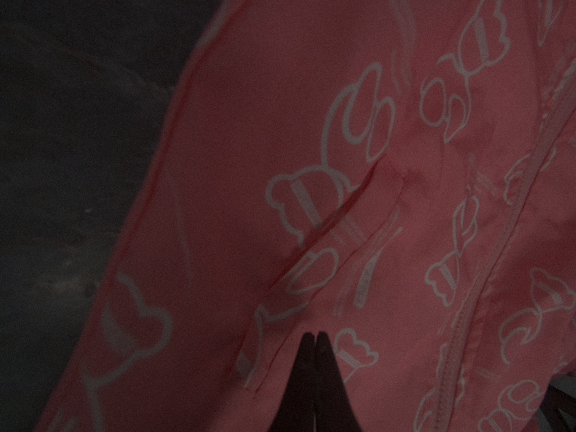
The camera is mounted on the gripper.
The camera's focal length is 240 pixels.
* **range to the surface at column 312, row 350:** 8.2 cm
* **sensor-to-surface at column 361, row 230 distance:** 10.2 cm
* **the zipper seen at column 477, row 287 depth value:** 15.4 cm
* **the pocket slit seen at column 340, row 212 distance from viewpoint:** 9.7 cm
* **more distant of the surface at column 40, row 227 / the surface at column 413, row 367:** the surface at column 413, row 367
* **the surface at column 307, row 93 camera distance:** 7.8 cm
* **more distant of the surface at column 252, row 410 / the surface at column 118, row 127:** the surface at column 252, row 410
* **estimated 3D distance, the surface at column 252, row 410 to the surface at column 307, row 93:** 11.2 cm
